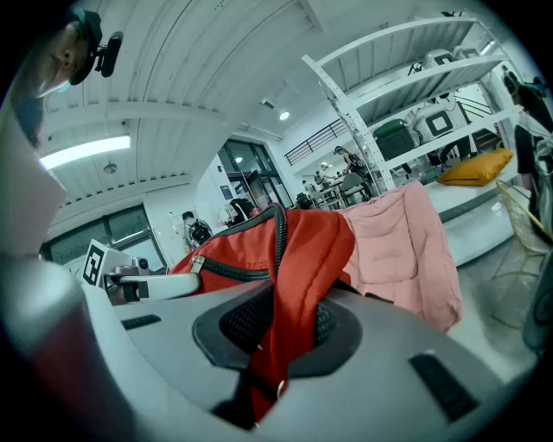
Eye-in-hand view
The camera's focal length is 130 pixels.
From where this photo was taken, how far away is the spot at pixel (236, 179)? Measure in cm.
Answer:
434
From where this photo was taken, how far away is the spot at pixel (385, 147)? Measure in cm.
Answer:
69
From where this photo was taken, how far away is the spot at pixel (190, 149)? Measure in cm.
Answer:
204
